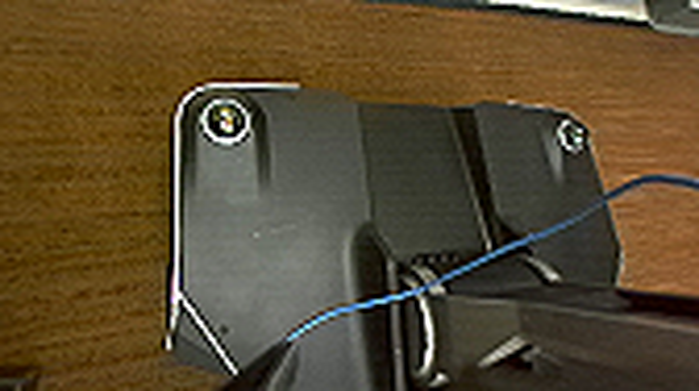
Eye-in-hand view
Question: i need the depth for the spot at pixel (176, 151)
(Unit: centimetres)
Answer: 42.9 cm

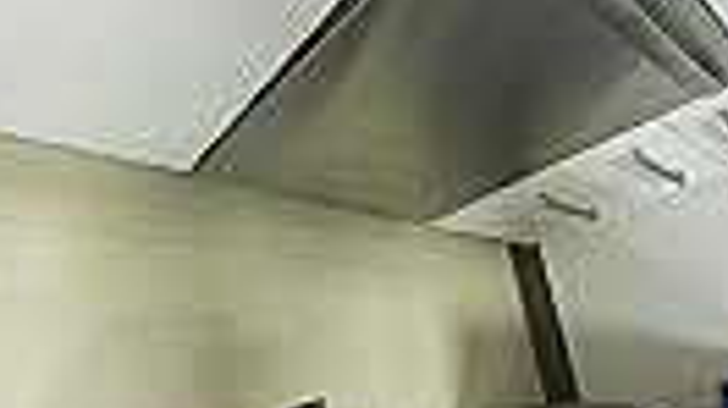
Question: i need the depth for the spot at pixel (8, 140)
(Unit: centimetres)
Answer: 86.0 cm

